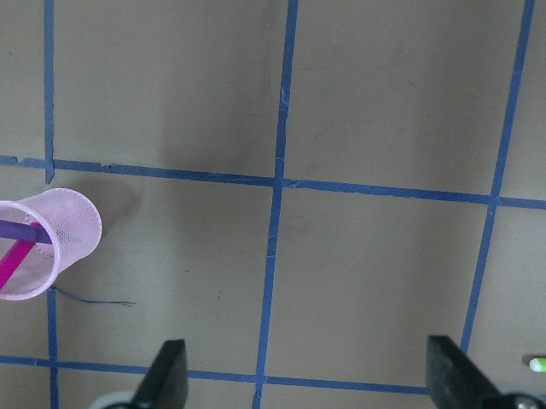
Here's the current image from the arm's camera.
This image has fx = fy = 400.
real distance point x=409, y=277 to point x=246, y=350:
209 millimetres
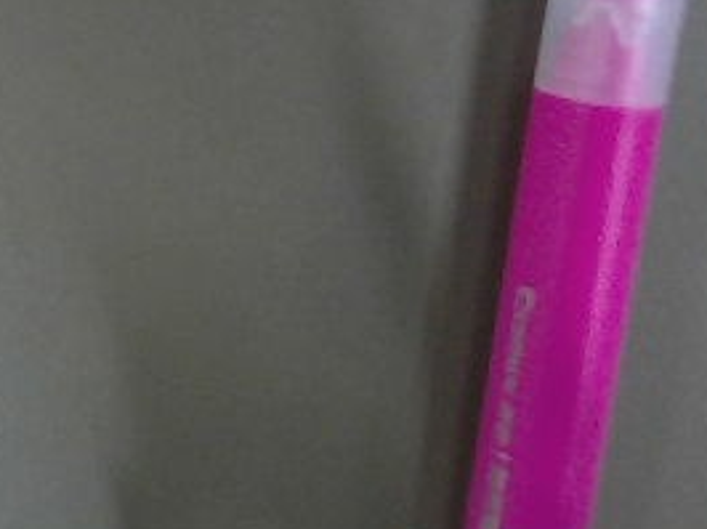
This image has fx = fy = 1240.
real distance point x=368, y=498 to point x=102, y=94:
63 millimetres
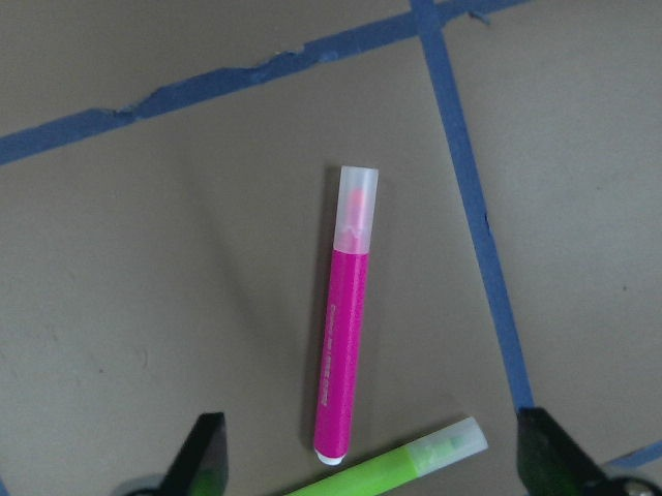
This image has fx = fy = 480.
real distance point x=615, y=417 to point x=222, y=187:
223 millimetres
